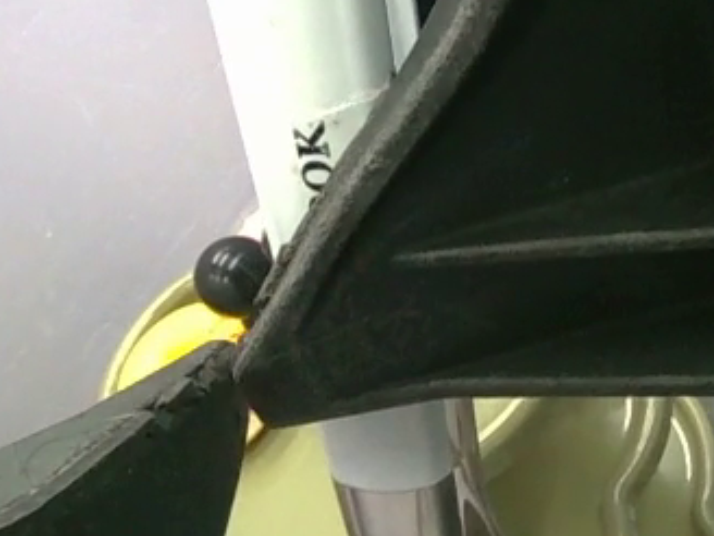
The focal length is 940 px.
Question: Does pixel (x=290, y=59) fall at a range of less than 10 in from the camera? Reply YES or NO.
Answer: YES

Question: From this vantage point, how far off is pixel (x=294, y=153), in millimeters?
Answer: 123

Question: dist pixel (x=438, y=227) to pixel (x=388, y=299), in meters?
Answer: 0.012

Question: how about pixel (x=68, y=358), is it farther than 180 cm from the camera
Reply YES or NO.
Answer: NO

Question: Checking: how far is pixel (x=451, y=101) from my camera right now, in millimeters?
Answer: 100

